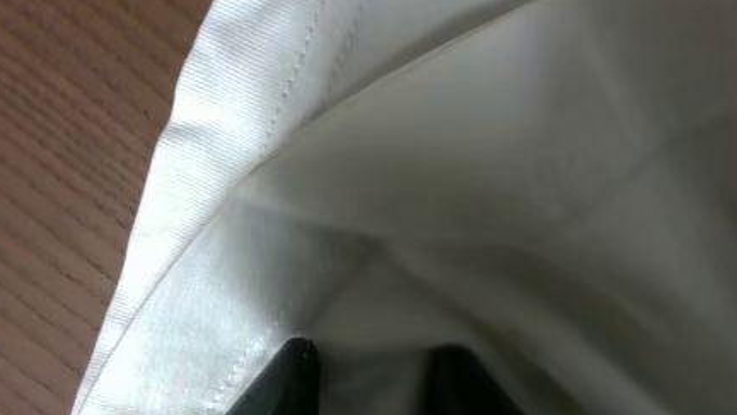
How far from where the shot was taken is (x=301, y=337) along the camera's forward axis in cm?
9.9

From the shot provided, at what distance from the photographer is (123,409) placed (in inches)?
4.48

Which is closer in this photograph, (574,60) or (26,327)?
(574,60)

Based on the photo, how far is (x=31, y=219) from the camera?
0.106m

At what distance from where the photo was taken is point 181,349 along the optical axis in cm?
10.7

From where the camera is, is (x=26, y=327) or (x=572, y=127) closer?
(x=572, y=127)

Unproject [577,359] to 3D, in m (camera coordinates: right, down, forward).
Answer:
(0.035, 0.026, 0.096)

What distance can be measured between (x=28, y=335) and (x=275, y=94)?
0.073 meters

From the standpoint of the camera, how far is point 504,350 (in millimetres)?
97

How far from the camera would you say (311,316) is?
100 mm

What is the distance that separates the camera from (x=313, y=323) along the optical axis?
100 millimetres

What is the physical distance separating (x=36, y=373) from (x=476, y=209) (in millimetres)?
96

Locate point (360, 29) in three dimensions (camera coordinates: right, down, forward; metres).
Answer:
(-0.001, -0.029, 0.088)

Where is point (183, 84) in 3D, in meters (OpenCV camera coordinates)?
(-0.032, -0.021, 0.094)

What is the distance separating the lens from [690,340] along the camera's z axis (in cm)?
9.3

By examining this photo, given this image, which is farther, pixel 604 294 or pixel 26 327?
pixel 26 327

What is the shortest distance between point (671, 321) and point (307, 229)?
0.062 metres

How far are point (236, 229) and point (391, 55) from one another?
4.1cm

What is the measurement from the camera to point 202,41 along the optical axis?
0.301 feet

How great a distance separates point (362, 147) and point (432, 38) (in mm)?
21

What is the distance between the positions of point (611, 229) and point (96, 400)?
0.341 ft
